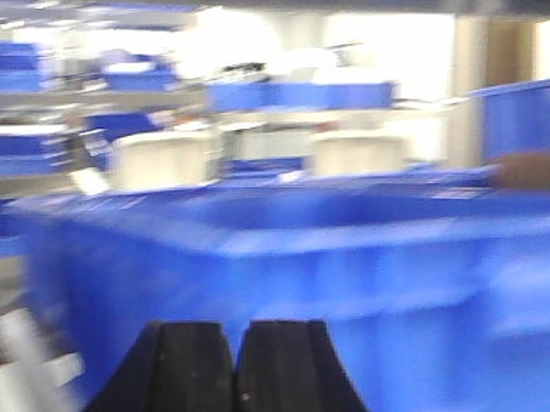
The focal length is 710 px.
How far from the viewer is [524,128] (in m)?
1.366

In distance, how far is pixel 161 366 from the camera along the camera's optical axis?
0.330 ft

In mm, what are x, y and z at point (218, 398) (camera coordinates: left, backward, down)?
(8, -94, 25)

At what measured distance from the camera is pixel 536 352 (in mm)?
325

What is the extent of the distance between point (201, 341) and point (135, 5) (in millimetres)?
926

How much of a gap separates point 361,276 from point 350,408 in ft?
0.612

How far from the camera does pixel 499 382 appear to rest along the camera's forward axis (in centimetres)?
31.3

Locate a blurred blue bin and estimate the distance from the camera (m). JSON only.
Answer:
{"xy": [424, 282], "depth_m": 0.294}

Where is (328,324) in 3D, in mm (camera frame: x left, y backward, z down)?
(-20, -277, 45)

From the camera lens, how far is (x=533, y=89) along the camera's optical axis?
1.337 metres

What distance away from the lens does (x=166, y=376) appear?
98mm

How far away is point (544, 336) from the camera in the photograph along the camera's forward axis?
32.8 centimetres

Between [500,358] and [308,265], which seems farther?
[500,358]

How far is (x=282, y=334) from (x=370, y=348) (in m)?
0.183

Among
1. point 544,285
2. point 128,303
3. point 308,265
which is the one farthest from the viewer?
point 128,303

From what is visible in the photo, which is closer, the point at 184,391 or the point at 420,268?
the point at 184,391

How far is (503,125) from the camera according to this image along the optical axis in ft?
4.608

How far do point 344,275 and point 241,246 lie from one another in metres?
0.041
